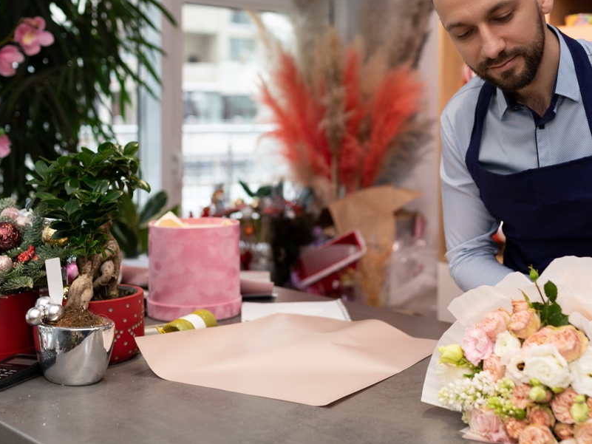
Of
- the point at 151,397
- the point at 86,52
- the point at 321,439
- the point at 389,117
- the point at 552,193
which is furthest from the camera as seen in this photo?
the point at 389,117

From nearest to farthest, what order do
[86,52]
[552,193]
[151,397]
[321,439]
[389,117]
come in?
1. [321,439]
2. [151,397]
3. [552,193]
4. [86,52]
5. [389,117]

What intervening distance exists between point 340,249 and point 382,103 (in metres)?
0.90

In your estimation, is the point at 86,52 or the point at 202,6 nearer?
the point at 86,52

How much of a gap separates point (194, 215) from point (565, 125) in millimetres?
2478

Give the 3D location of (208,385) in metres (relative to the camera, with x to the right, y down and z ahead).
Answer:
(-0.14, 0.26, 1.31)

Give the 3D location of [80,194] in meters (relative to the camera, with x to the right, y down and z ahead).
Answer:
(-0.36, -0.05, 1.38)

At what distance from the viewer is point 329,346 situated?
4.73 feet

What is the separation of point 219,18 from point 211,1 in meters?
0.13

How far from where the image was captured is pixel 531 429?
0.98 meters

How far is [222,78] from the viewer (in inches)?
169

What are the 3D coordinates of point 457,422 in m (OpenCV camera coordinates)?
(0.23, 0.28, 1.13)

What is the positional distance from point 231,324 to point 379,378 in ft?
1.24

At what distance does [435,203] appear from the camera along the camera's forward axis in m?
3.97

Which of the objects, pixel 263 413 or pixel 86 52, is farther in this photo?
pixel 86 52

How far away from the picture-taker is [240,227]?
341 cm

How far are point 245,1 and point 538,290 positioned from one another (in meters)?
3.51

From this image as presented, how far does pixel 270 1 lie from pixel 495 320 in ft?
11.8

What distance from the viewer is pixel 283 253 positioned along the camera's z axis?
11.1 feet

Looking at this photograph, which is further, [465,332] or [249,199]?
[249,199]

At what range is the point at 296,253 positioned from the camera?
3.39m

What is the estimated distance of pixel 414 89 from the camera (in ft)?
12.5

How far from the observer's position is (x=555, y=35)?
1626 mm
